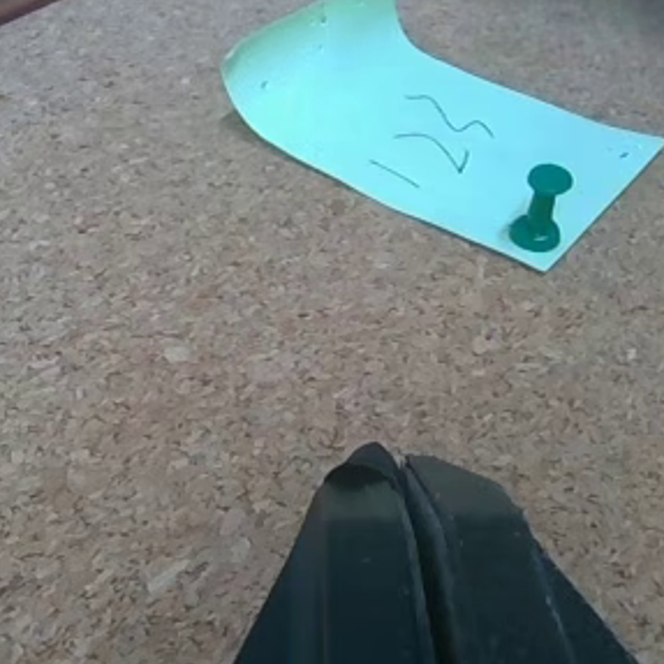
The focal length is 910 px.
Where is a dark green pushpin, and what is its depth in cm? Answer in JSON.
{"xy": [537, 214], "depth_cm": 14.6}
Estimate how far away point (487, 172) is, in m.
0.165
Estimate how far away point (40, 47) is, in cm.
19.0
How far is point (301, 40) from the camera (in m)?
0.189
